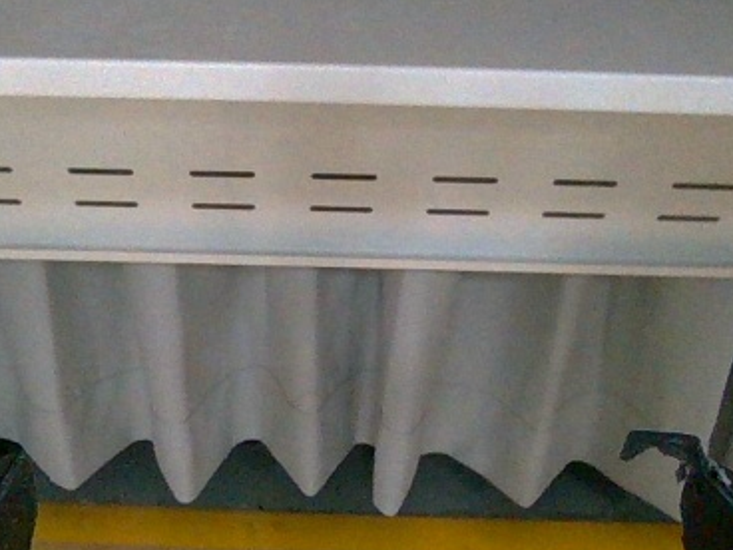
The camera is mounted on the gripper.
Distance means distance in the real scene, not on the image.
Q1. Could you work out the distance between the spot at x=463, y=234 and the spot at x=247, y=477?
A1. Roughly 14.9 in

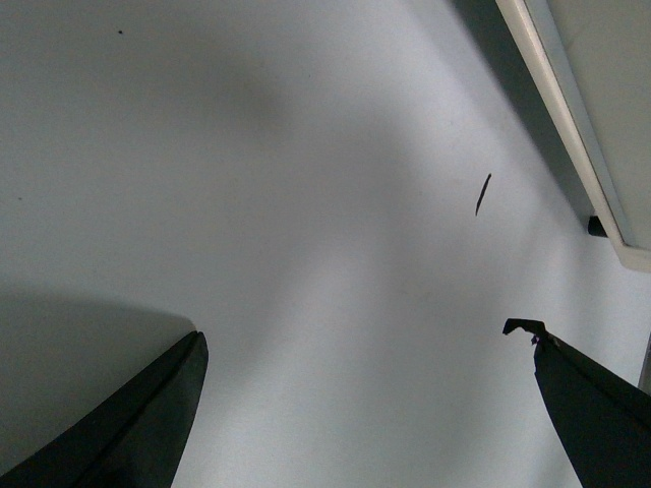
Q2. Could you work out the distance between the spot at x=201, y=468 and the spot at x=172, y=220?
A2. Roughly 2.6 in

